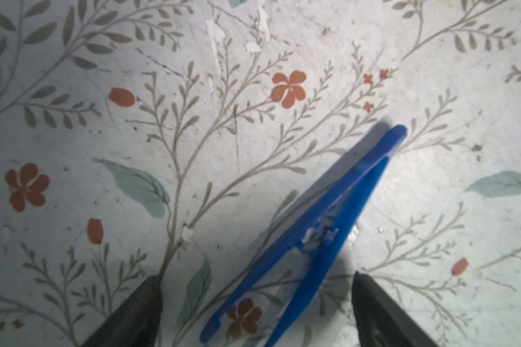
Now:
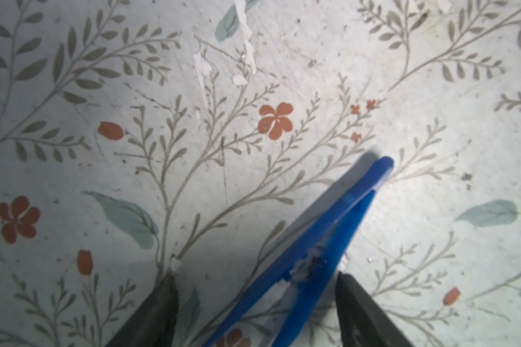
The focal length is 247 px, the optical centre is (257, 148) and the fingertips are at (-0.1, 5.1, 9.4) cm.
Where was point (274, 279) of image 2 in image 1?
[285, 249]
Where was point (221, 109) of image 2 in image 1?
[234, 76]
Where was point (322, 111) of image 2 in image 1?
[335, 80]
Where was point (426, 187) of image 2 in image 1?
[437, 157]
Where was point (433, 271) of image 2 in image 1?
[442, 241]
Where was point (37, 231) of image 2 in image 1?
[46, 199]
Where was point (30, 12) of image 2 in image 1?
out of view
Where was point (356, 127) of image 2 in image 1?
[368, 97]
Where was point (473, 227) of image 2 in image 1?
[482, 198]
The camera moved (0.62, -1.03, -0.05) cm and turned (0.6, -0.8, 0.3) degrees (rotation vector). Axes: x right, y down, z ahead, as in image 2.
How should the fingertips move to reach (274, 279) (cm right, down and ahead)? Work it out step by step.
Match in image 1: (285, 249)
Lens distortion: small, but non-square pixels can throw off triangulation
Estimated depth ≈ 9.4 cm
Right of the camera ≈ 0.6 cm
Down from the camera ≈ 4.6 cm
From the fingertips = (right, down, depth) − fingertips = (0.6, 4.6, 9.4) − (-0.1, 5.1, 9.4) = (0.7, -0.5, 0.0) cm
Would the fingertips close on that exact spot? yes
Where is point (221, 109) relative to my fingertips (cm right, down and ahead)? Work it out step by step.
Match in image 1: (234, 76)
Lens distortion: small, but non-square pixels can throw off triangulation
Estimated depth ≈ 9.4 cm
Right of the camera = (x − centre x) × depth ÷ focal length = (221 − 257) × 9.4 ÷ 247 = -1.4 cm
Down from the camera = (y − centre y) × depth ÷ focal length = (109 − 148) × 9.4 ÷ 247 = -1.5 cm
From the fingertips = (right, down, depth) − fingertips = (-1.4, -1.5, 9.4) − (-0.1, 5.1, 9.4) = (-1.3, -6.6, 0.0) cm
Would the fingertips close on that exact spot? no
